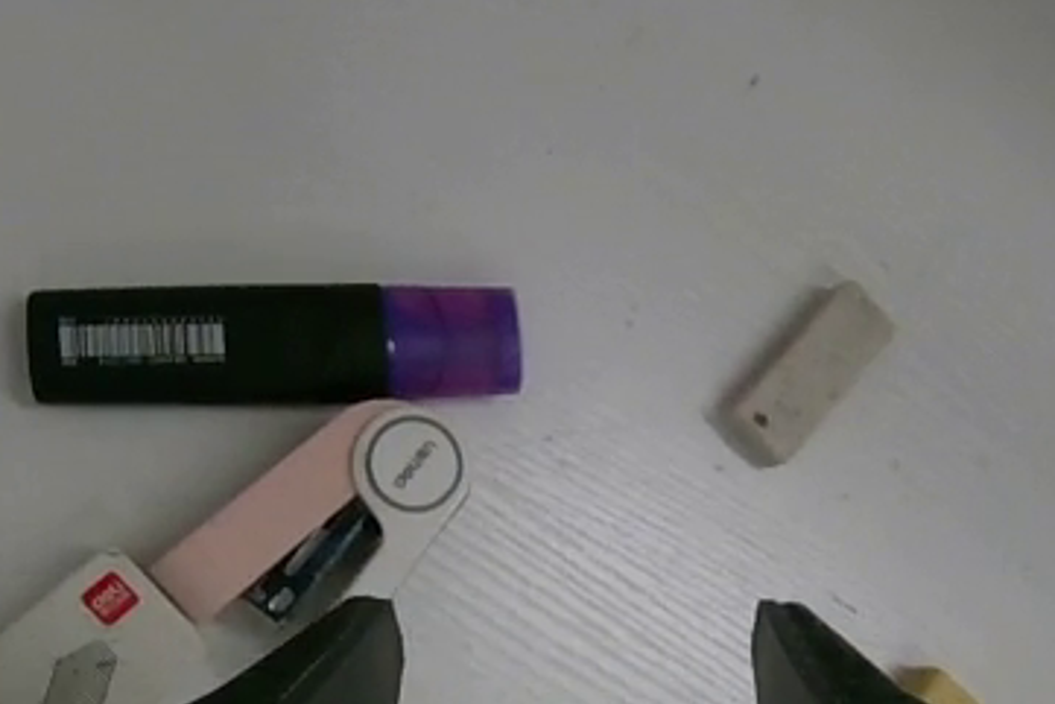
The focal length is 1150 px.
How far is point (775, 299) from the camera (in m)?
0.316
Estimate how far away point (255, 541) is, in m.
0.234
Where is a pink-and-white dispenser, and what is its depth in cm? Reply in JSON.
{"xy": [305, 527], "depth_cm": 23.7}
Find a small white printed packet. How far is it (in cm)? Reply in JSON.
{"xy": [42, 690], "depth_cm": 22.2}
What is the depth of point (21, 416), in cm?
23.8
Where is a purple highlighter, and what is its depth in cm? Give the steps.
Pixel: (276, 340)
Endpoints: (27, 346), (518, 346)
Apparent size = 518 - 27 = 491 px
Physical size ~ 10.4 cm
Distance = focal length * physical size / apparent size = 1150 * 10.4 / 491 = 24.4 cm
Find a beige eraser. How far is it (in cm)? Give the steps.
Pixel: (808, 375)
Endpoints: (736, 451), (869, 299)
Apparent size = sqrt((869 - 736)**2 + (451 - 299)**2) = 202 px
Physical size ~ 5.7 cm
Distance = focal length * physical size / apparent size = 1150 * 5.7 / 202 = 32.5 cm
